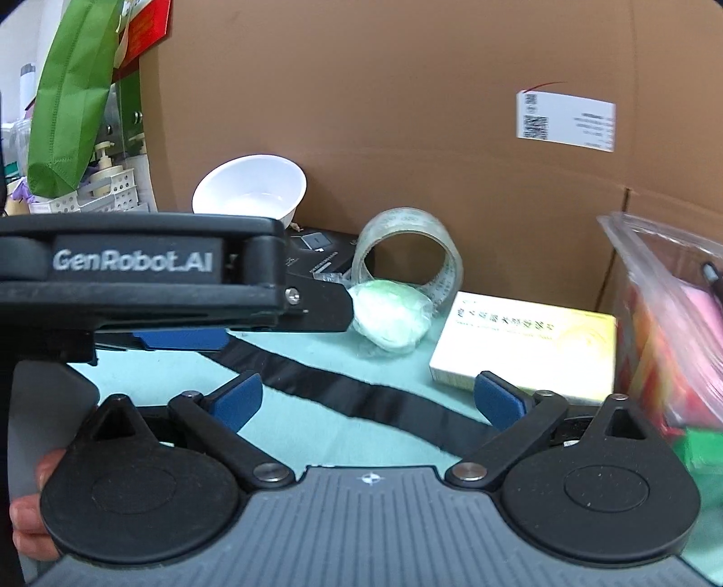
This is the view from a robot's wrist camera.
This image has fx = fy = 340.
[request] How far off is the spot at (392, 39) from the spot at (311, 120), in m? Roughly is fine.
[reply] Going straight from the spot at (311, 120) to the spot at (392, 39) covers 0.12 meters.
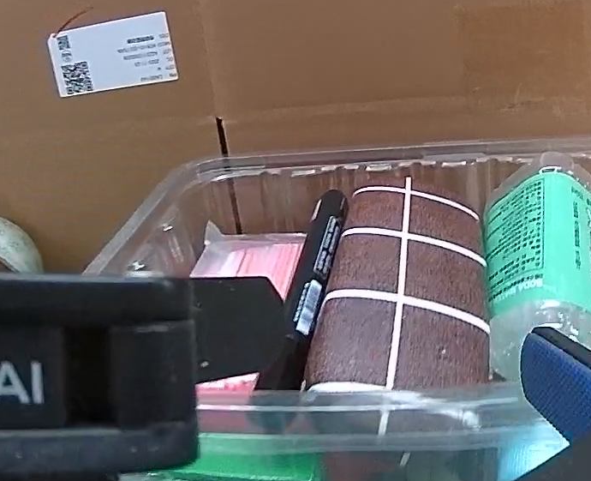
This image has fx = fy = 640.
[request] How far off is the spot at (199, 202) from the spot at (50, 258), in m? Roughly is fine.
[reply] Going straight from the spot at (50, 258) to the spot at (199, 202) covers 0.17 meters.
